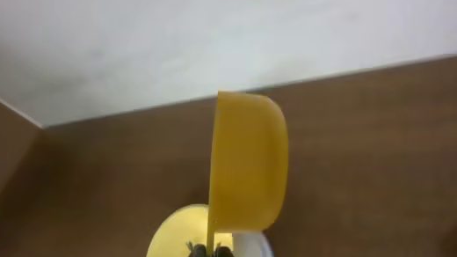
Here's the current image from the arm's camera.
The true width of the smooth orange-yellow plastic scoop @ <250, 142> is 3 cm.
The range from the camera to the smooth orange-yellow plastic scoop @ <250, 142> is 10 cm.
